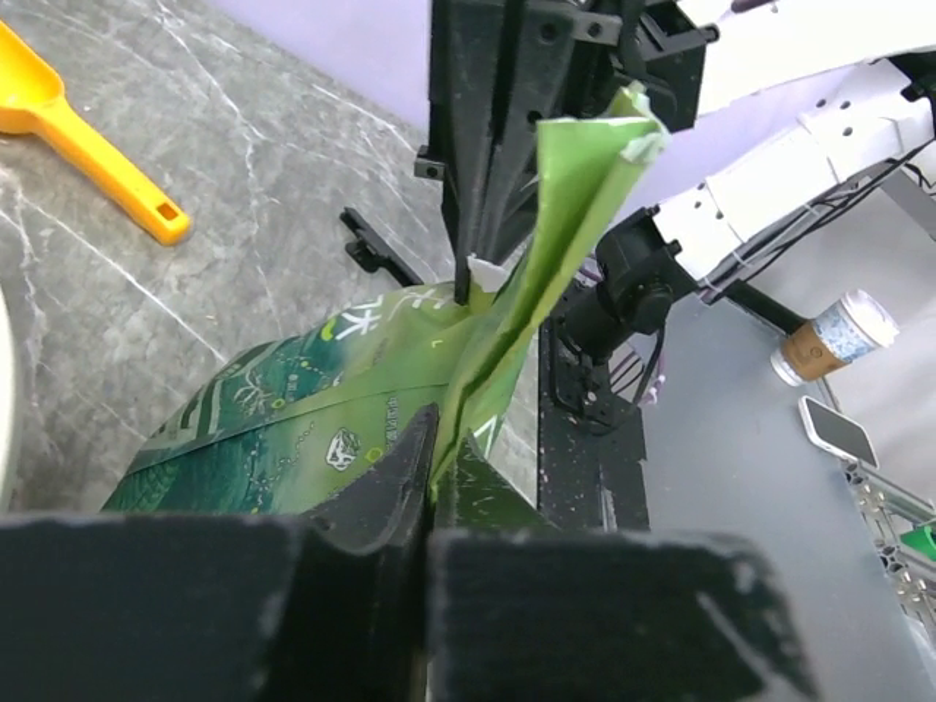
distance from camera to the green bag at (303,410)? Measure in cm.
That's 22.9 cm.

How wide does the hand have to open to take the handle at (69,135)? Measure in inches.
It's about 1.0 in across.

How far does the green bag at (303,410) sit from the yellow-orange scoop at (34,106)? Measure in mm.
roughly 320 mm

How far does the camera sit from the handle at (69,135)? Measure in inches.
Looks like 14.7 in.

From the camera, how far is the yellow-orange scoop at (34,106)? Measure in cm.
The yellow-orange scoop at (34,106) sits about 37.2 cm away.

